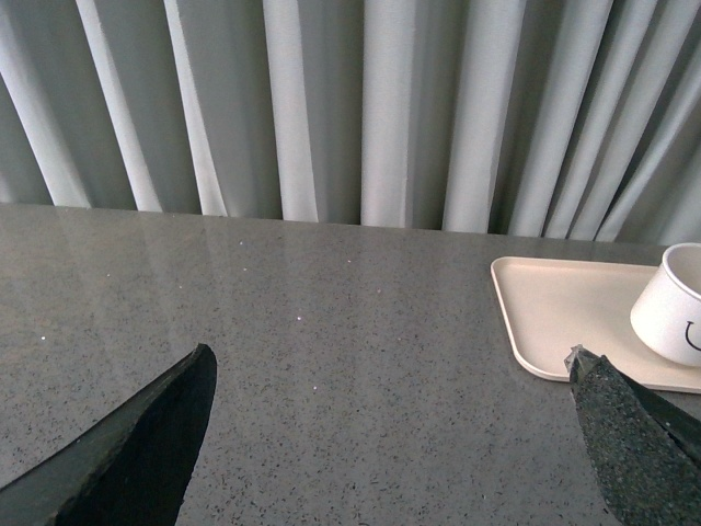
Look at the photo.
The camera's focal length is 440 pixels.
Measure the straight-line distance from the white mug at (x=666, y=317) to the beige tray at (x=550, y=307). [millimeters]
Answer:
about 132 mm
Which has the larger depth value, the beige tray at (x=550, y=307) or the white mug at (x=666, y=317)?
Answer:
the beige tray
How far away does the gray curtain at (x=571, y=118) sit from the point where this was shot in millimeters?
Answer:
about 561 mm
